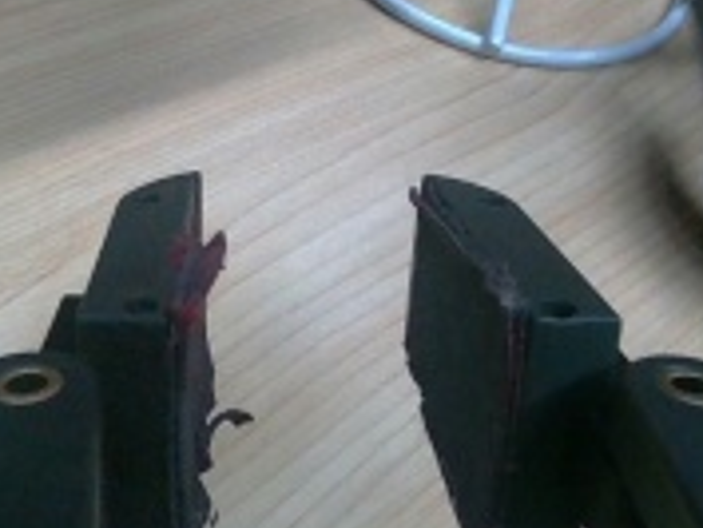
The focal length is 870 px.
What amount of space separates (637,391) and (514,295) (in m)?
0.013

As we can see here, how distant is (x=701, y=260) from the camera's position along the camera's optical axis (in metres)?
0.247

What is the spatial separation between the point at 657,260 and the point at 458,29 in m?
0.092

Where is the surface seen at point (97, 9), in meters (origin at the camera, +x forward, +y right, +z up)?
(0.252, -0.077, 0.078)

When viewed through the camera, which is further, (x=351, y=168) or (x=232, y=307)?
(x=351, y=168)

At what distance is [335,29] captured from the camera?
10.65 inches

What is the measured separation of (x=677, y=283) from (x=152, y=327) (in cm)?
19.4

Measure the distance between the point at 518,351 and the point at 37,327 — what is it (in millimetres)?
139

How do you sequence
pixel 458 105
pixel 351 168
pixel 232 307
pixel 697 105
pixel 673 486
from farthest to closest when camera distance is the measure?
pixel 697 105
pixel 458 105
pixel 351 168
pixel 232 307
pixel 673 486

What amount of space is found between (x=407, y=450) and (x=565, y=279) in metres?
0.116

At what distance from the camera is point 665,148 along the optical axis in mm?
270

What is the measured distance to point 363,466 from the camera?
0.190m

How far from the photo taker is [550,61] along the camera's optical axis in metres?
0.279

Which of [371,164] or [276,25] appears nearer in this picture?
[371,164]

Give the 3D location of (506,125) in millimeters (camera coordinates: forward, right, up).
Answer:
(261, 45, 41)

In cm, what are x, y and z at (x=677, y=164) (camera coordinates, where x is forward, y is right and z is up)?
(26.8, 9.4, 3.0)

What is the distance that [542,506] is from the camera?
0.085m

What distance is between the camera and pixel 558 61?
27.9cm

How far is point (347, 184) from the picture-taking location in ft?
0.769

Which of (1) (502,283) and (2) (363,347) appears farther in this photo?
(2) (363,347)

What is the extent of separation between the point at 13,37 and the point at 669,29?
212 millimetres

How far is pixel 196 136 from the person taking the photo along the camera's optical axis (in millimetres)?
232

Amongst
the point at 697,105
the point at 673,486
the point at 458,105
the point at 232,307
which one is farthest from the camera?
the point at 697,105
